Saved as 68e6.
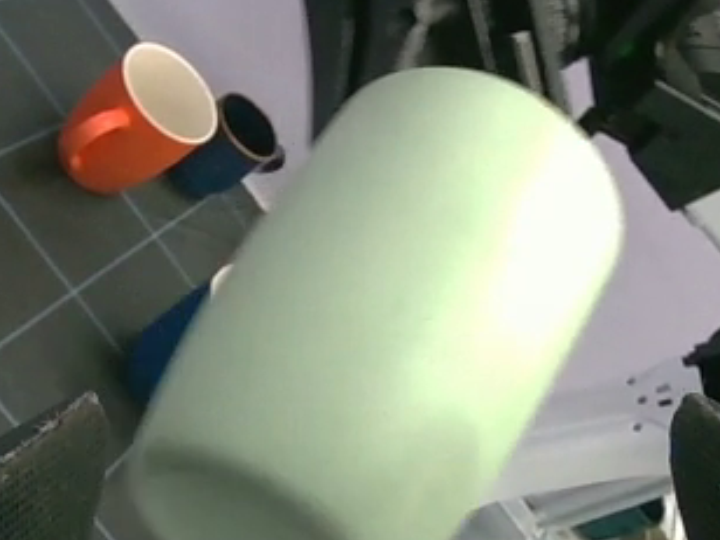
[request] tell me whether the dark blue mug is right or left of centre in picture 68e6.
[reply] left
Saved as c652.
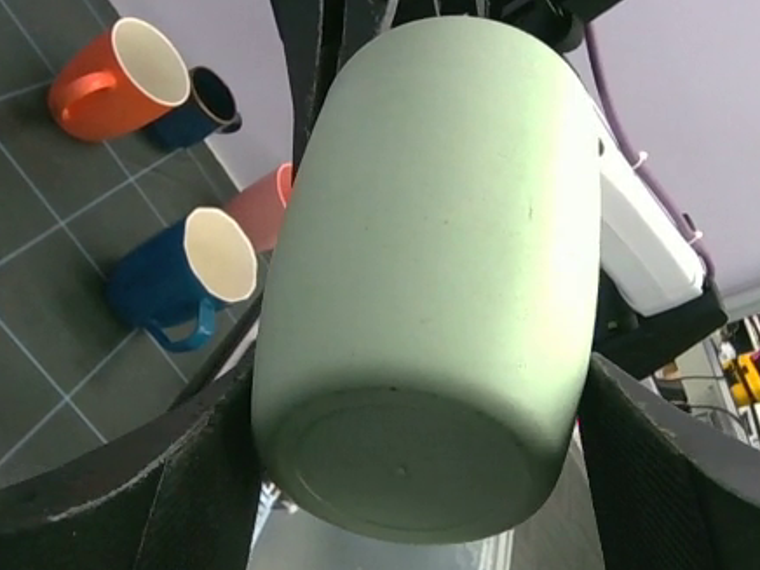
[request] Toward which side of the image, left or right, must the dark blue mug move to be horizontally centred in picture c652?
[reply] right
